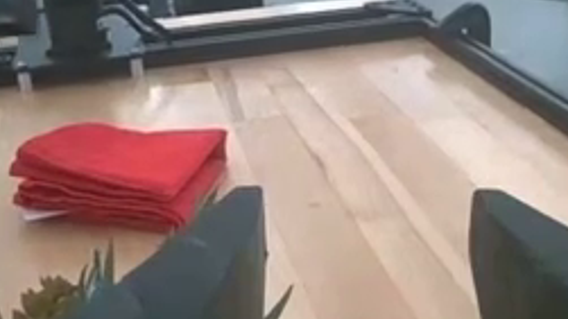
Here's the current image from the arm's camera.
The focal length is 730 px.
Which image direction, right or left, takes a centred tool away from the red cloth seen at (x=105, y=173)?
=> right
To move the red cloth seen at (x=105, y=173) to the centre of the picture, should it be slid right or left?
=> right
